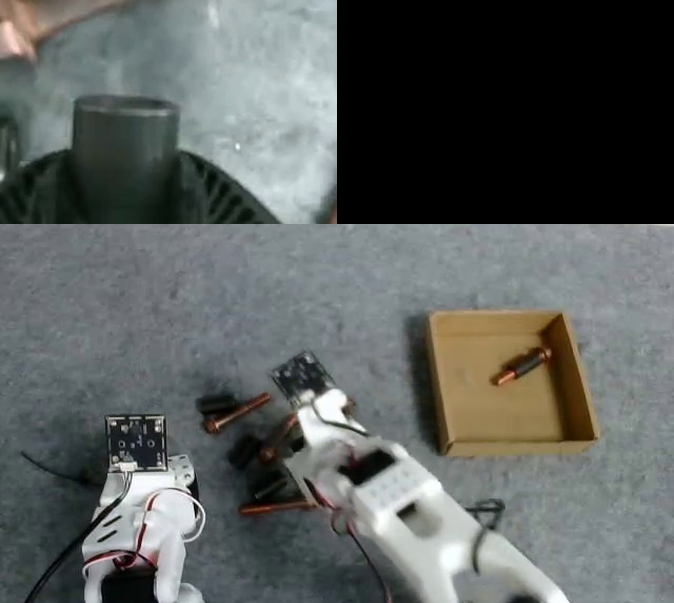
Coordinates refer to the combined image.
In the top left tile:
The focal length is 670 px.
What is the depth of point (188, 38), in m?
0.152
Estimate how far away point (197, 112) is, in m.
0.151
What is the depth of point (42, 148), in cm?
15.0
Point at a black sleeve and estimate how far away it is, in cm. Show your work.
Position in the image: (121, 133)
Edges: (56, 203), (180, 212)
Apparent span = sqrt((180 - 56)**2 + (212 - 203)**2) = 124 px
Physical span ~ 2.3 cm
Depth = focal length * physical span / apparent span = 670 * 2.3 / 124 = 12.4 cm
